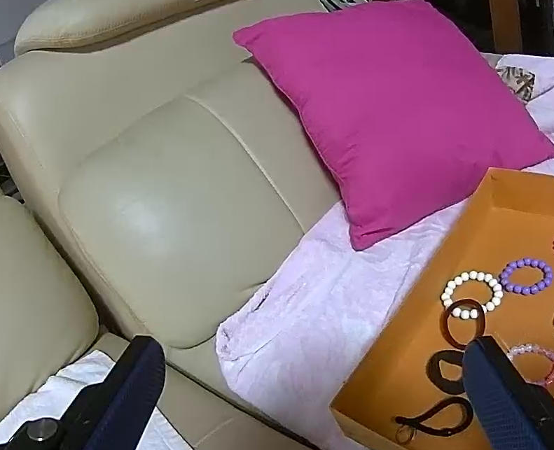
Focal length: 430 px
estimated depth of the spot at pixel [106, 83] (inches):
23
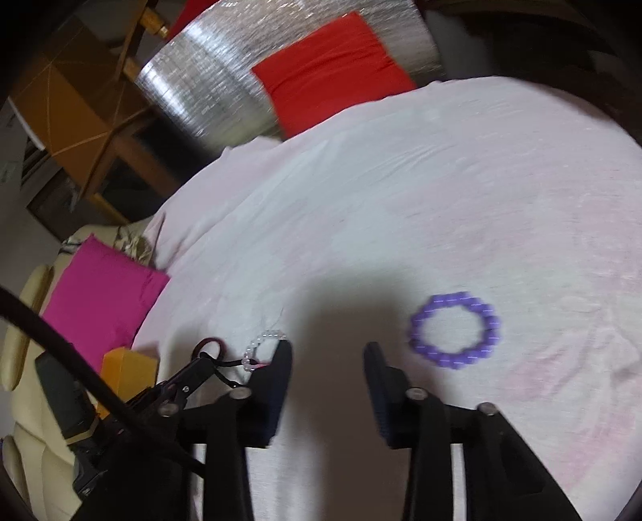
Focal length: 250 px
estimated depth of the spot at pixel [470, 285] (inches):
6
